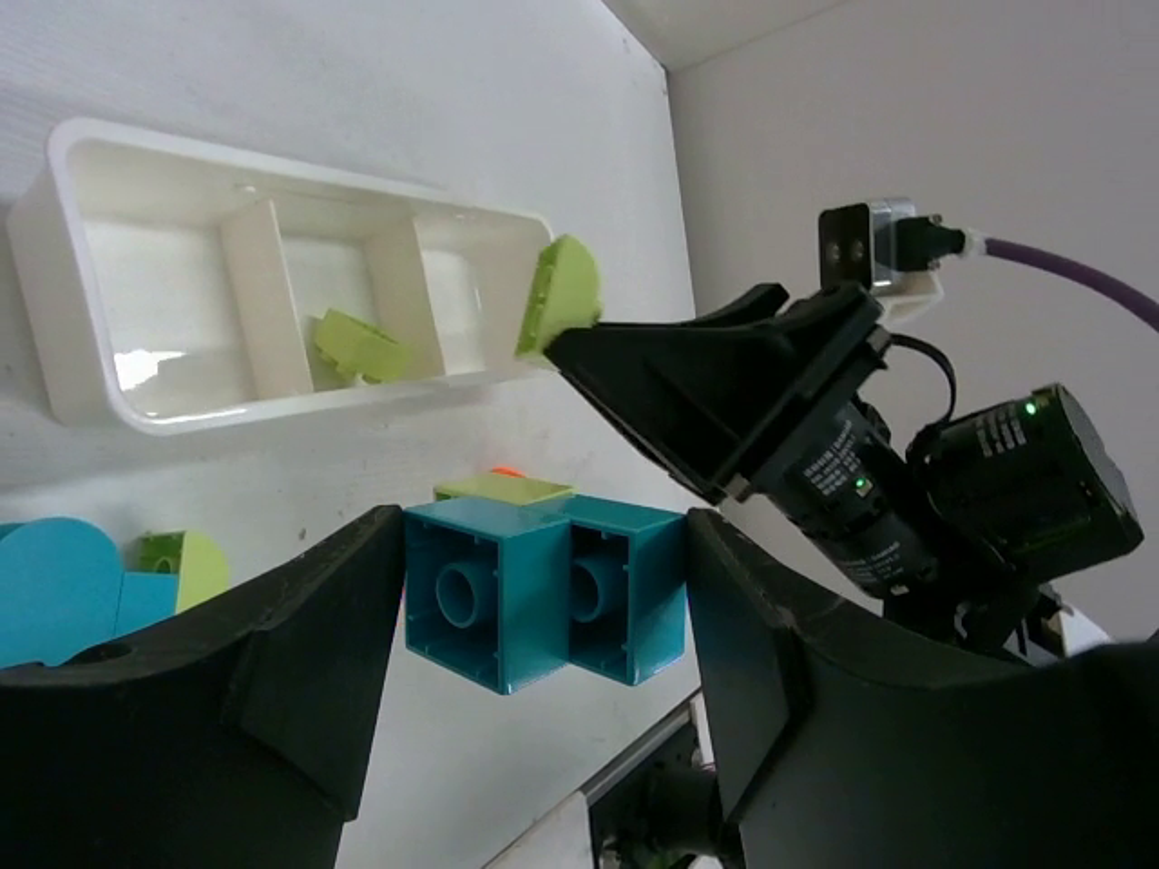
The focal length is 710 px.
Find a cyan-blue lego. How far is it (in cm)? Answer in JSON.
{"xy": [538, 591], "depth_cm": 13.8}
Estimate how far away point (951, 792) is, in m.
0.05
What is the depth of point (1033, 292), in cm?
69.4
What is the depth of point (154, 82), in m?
0.29
